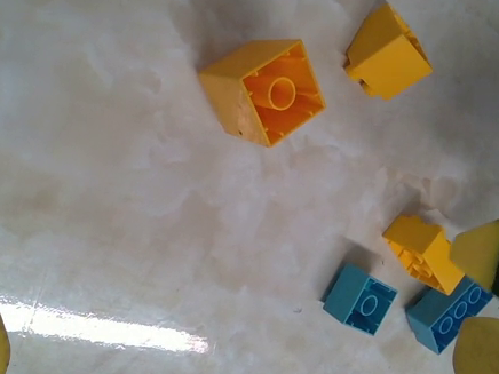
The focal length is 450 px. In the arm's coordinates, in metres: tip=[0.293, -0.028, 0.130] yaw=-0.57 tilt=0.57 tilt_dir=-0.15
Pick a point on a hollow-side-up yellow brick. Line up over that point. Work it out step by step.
Hollow-side-up yellow brick: pixel (263, 90)
Spot straight below the gripper: (92, 195)
Error right in the image ~ 0.060 m
Error up in the image ~ 0.046 m
Image right, in the arm's axes = (cos(yaw), sin(yaw)) = (cos(-0.57), sin(-0.57)) = (0.842, -0.540)
Image up, in the arm's axes = (-sin(yaw), cos(yaw)) = (0.540, 0.842)
Move = error right * image right + error up * image up = 0.060 * (0.842, -0.540) + 0.046 * (0.540, 0.842) = (0.075, 0.006) m
New position = tip + move = (0.293, -0.028) + (0.075, 0.006) = (0.368, -0.022) m
Length of the move = sqrt(0.075**2 + 0.006**2) = 0.075 m
Already lined up (within 0.02 m)? 0.075 >= 0.02, so no
